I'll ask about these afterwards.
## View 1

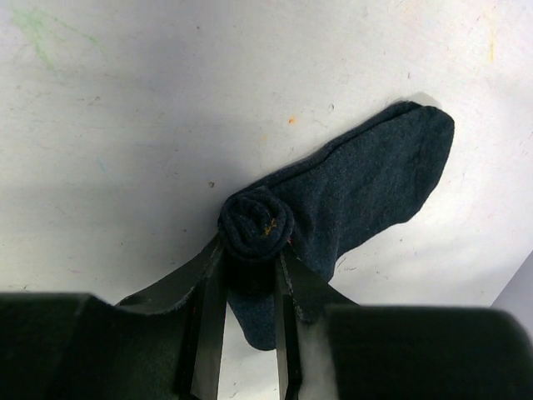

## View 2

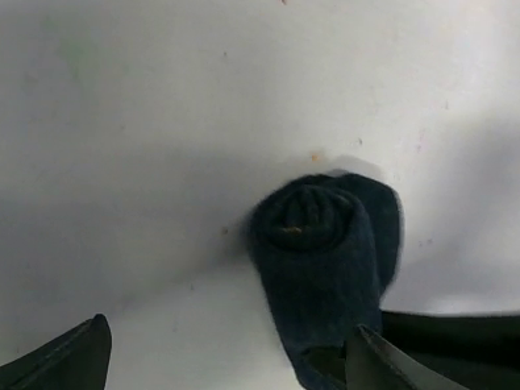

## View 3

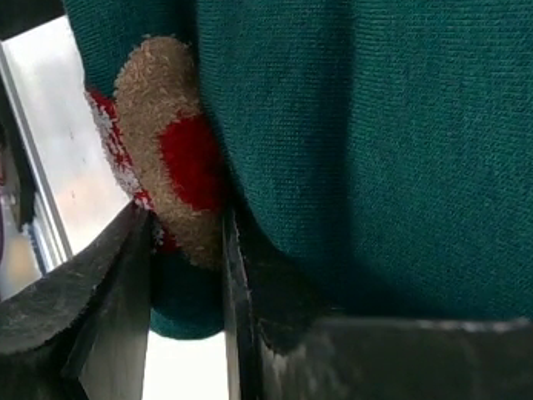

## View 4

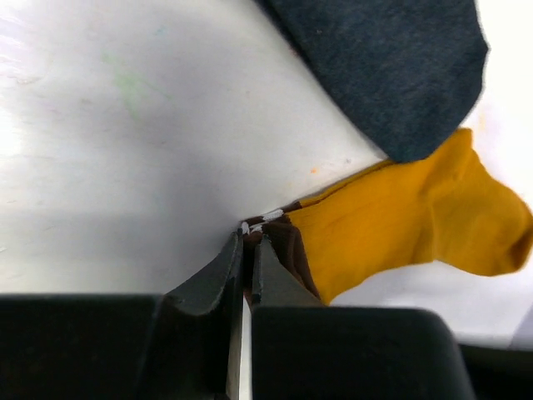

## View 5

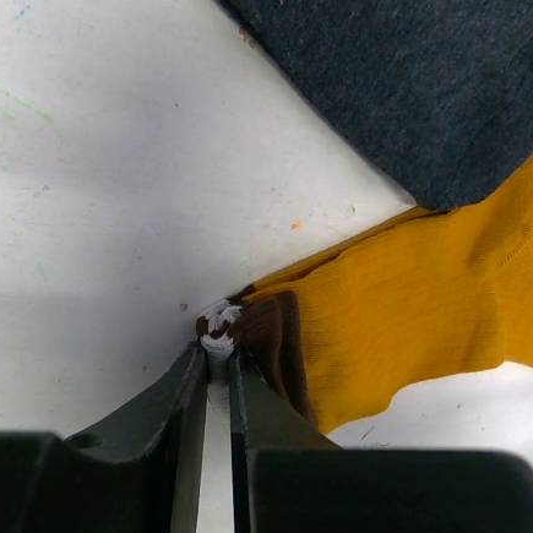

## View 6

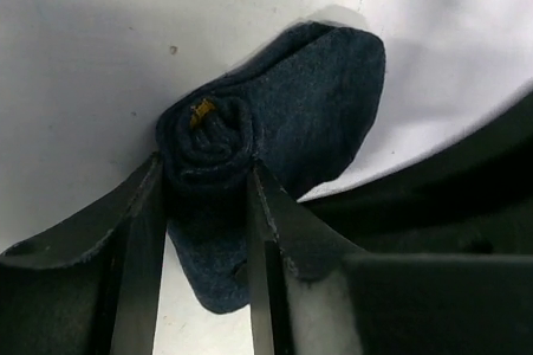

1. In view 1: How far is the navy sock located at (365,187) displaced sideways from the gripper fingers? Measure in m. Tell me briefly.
For the navy sock located at (365,187): 0.060 metres right.
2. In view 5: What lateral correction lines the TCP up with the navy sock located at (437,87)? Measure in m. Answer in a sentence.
My estimate is 0.065 metres right.
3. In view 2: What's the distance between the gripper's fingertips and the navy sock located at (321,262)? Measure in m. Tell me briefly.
Close to 0.044 metres.
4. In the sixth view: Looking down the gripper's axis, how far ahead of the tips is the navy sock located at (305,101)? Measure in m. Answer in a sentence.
It's 0.032 metres.
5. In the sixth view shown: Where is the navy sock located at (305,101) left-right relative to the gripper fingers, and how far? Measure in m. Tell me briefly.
0.035 metres right.
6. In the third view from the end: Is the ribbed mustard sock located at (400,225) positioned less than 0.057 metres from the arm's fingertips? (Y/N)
N.
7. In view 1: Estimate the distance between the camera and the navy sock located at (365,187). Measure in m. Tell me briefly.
Somewhere near 0.177 metres.
